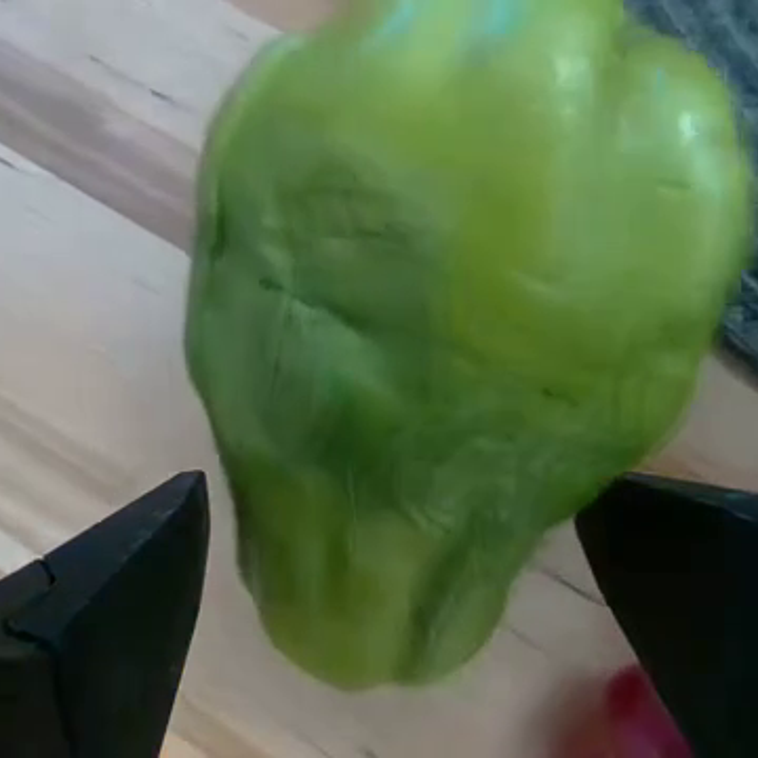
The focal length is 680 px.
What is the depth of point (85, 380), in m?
0.143
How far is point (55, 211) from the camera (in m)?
0.138
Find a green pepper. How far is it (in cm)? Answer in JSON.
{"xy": [457, 316], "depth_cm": 7.5}
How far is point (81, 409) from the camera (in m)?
0.144
